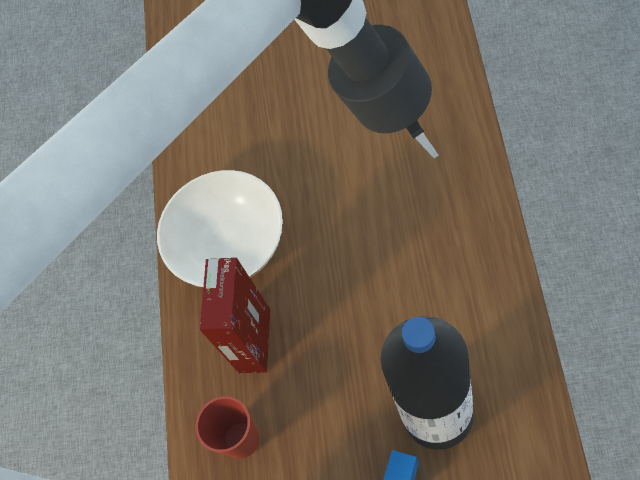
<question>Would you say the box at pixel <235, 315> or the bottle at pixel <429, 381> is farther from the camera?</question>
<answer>the box</answer>
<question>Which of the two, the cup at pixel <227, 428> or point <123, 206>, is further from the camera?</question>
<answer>point <123, 206></answer>
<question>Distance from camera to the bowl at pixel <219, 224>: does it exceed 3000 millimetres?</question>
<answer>nope</answer>
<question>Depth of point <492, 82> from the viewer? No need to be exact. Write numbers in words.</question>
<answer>two thousand three hundred fifty millimetres</answer>
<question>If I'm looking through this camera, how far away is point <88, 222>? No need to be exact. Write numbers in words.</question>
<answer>four hundred ninety-eight millimetres</answer>
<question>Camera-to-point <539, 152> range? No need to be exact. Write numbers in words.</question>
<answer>two thousand two hundred forty millimetres</answer>
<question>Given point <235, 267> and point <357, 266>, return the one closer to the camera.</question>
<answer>point <235, 267></answer>
